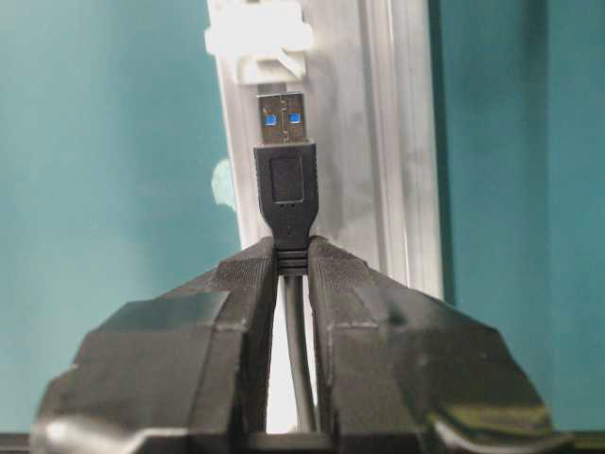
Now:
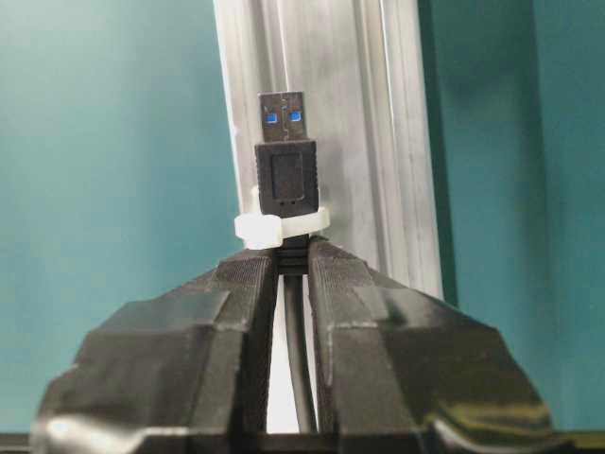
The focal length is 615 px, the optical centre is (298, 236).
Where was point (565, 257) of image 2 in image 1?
[565, 105]
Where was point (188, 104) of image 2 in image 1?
out of view
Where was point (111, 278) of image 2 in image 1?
[70, 126]
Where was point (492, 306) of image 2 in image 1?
[485, 159]
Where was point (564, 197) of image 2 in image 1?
[568, 36]
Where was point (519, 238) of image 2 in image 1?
[517, 83]
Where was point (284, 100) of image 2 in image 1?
moved
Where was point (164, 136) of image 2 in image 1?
out of view
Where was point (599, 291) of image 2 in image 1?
[598, 143]
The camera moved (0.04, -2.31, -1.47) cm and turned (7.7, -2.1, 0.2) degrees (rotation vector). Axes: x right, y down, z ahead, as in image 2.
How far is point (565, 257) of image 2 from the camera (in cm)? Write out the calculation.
Same point in image 1: (565, 105)
Lens distortion: small
Without the rotation = (565, 105) rotated by (-7.7, 2.1, -0.2) degrees = (586, 187)
Shift in y = 187 - 257 = -70 px
Pixels from centre = 187 - 236 = -49 px
Depth = (focal length * move down - pixels from centre * move ahead) / shift = (615 * (-2.31) - (-49) * (-1.47)) / (-70) = (-1420.65 - 72.03) / (-70) = -1492.68 / (-70) = 21.3 cm
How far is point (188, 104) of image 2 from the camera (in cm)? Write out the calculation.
Same point in image 1: out of view, so can't triangulate
Depth ~ 21.1 cm
